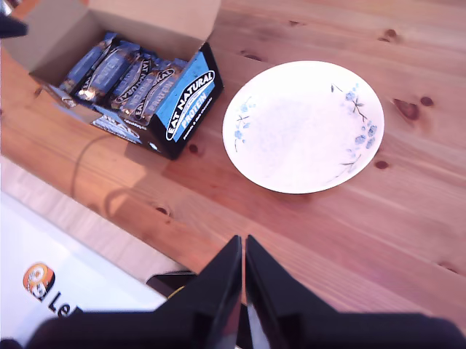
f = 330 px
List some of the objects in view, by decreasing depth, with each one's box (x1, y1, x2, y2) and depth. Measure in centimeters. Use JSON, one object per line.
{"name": "blue snack bar", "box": [109, 49, 162, 110], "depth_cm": 52.9}
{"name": "blue snack bar", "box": [76, 41, 140, 103], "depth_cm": 51.3}
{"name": "blue snack bar", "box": [59, 33, 119, 94], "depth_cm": 51.2}
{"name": "open cardboard box", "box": [2, 0, 223, 159], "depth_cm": 49.4}
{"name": "blue snack bar", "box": [121, 59, 187, 125], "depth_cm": 46.0}
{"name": "white floral plate", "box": [223, 61, 384, 193], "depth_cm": 43.4}

